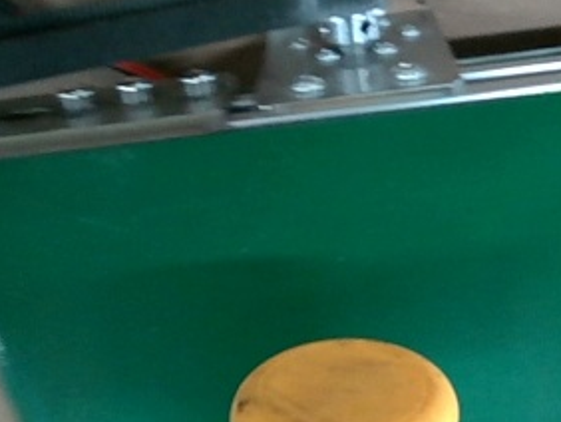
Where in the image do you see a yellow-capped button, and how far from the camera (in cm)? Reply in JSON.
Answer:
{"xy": [345, 409], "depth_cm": 13.3}

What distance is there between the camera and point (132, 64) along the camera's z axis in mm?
202

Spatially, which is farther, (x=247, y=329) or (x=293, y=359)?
(x=247, y=329)

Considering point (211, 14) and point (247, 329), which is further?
point (247, 329)

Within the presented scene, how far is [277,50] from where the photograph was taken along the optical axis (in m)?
0.199

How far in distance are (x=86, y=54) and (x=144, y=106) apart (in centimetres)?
1.7

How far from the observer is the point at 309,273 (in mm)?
197

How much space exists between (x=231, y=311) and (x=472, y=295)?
6.3 cm

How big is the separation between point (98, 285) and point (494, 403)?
0.369 ft

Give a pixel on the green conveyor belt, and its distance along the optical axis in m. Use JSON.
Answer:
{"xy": [538, 275], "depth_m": 0.194}

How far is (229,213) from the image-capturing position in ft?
0.620

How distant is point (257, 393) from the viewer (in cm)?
14.1

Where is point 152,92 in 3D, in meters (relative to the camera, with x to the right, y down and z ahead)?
(-0.030, -0.028, 0.186)

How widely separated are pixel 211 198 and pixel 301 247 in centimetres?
2.5

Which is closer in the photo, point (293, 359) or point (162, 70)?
point (293, 359)

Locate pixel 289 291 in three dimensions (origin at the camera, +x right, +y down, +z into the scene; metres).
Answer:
(0.003, 0.021, 0.200)

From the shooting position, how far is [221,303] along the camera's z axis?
20.2 centimetres

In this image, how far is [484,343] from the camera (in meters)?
0.205

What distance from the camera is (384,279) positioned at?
7.74 inches
